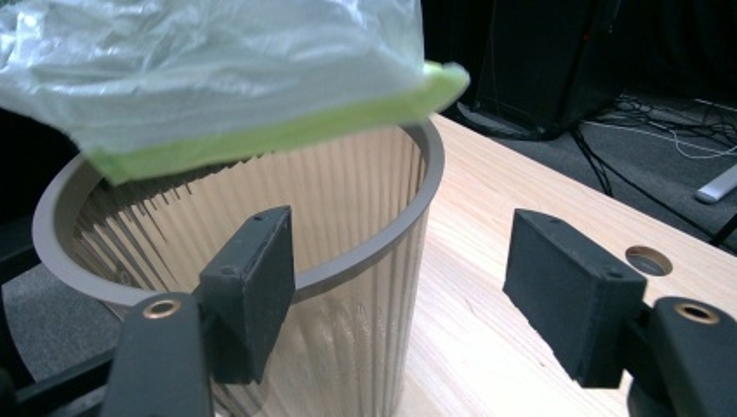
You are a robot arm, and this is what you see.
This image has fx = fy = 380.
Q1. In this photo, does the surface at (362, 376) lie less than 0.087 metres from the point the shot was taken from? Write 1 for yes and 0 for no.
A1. 0

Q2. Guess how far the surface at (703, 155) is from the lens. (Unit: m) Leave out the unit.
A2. 1.708

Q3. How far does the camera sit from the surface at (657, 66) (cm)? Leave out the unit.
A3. 196.9

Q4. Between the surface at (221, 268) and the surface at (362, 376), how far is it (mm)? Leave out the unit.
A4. 168

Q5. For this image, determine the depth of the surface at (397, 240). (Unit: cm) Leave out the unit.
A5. 15.9

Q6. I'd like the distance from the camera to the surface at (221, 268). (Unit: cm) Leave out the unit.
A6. 7.6

